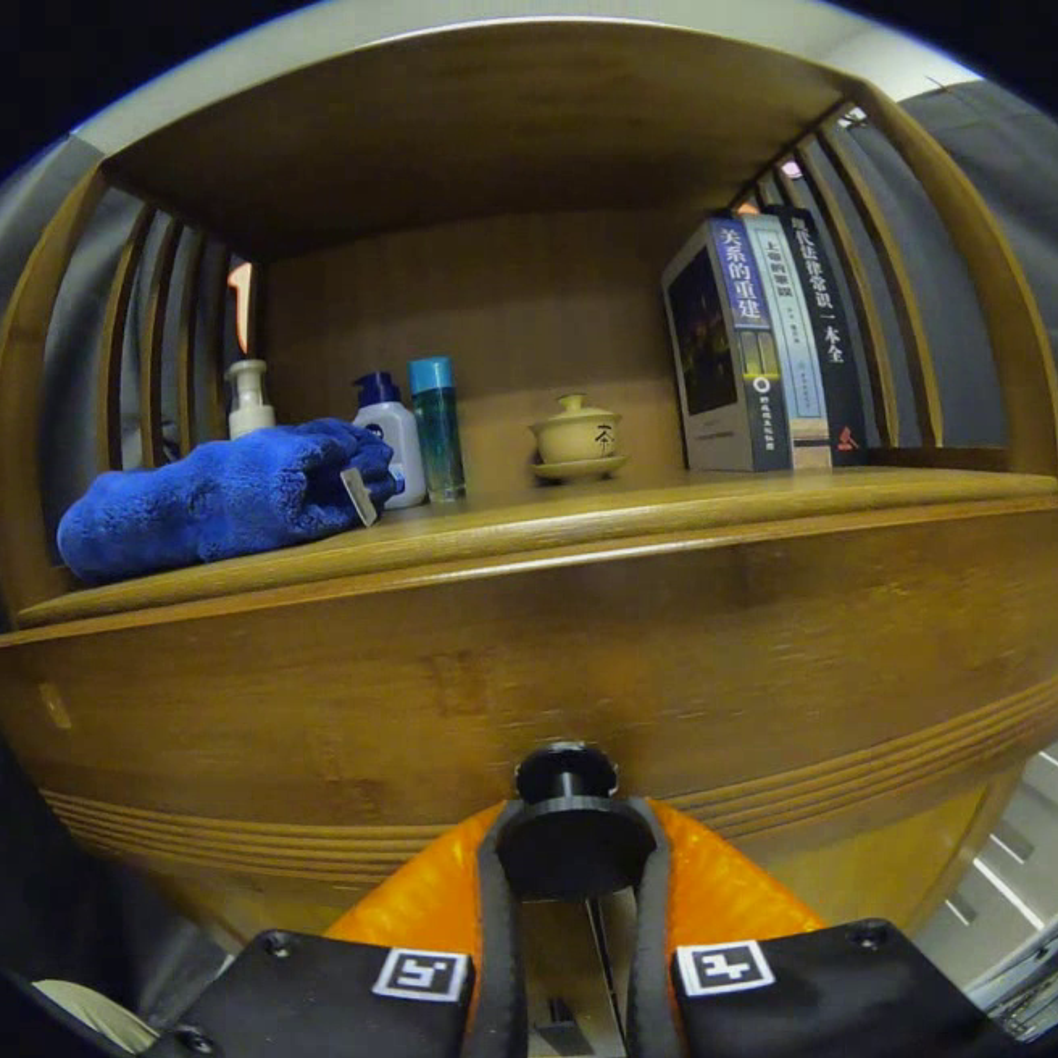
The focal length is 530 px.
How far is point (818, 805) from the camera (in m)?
0.173
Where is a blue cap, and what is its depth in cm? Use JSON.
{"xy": [428, 368], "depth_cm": 36.9}
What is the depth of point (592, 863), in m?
0.115
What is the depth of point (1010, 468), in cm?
20.0
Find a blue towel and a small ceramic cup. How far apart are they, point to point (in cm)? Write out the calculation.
Blue towel: at (249, 497), depth: about 17.7 cm
Small ceramic cup: at (579, 433), depth: about 39.3 cm
Offset in the image plane: about 16.8 cm
Depth offset = 39.3 - 17.7 = 21.6 cm
Total distance = sqrt(offset in the image plane^2 + depth offset^2) = sqrt(16.8^2 + 21.6^2) = 27.4 cm
